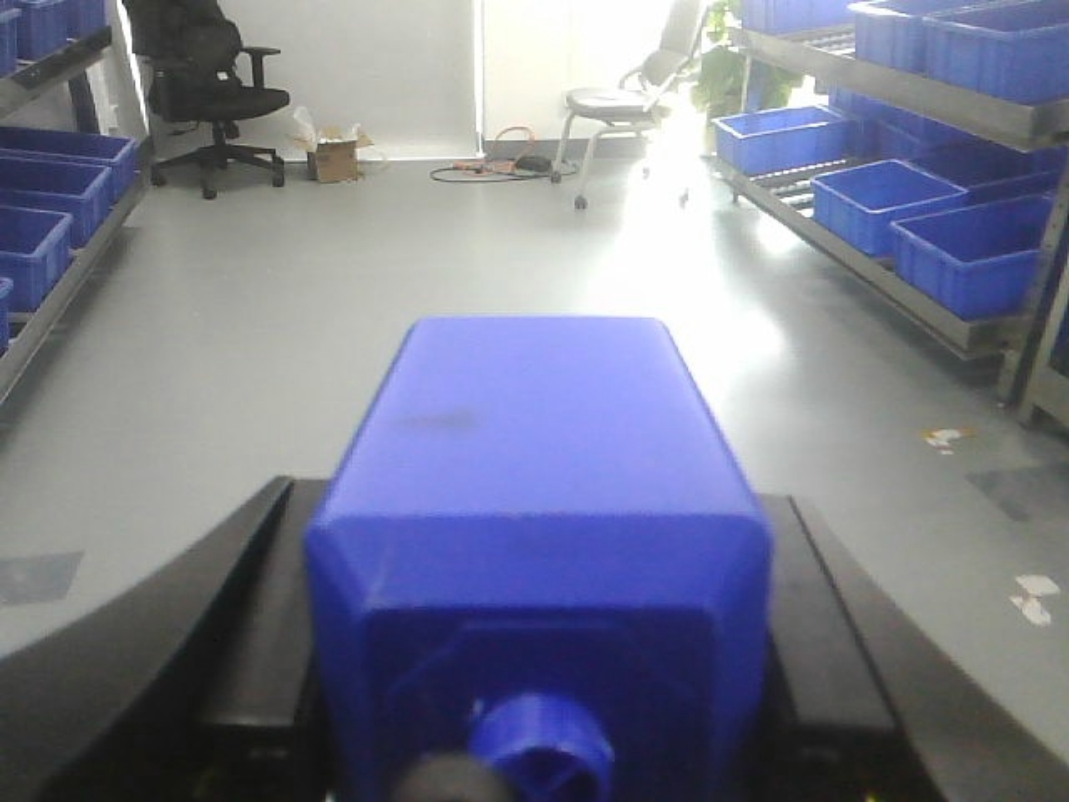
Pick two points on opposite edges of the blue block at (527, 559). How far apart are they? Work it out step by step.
True size ≈ 4.2 cm
Endpoints: (308, 559), (769, 559)
Size in pixels = 769 − 308 = 461 px
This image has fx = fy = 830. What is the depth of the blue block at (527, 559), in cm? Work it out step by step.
Depth = focal length × true size / size in pixels = 830 × 4.2 / 461 = 7.6 cm
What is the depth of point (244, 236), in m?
3.255
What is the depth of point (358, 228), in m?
3.336
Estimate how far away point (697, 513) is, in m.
0.076
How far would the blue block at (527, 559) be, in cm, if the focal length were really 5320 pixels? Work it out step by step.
Depth = focal length × true size / size in pixels = 5320 × 4.2 / 461 = 48.5 cm
